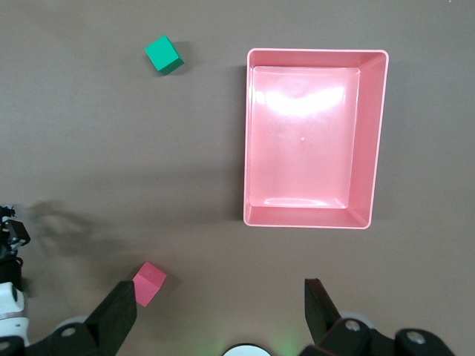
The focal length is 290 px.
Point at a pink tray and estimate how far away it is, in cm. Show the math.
Pixel: (315, 100)
Edge pixels: (313, 226), (317, 50)
Size in the image = sqrt((317 - 313)^2 + (226 - 50)^2) = 176 px
True size: about 32.6 cm
Distance from the camera = focal length * true size / size in the image = 290 * 32.6 / 176 = 53.7 cm
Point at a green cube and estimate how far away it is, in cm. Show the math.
Pixel: (162, 53)
Edge pixels: (153, 62), (174, 49)
Size in the image = sqrt((174 - 153)^2 + (62 - 49)^2) = 25 px
True size: about 4.8 cm
Distance from the camera = focal length * true size / size in the image = 290 * 4.8 / 25 = 55.7 cm
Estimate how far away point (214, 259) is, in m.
0.675
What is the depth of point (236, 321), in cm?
70.6
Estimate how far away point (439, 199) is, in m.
0.623
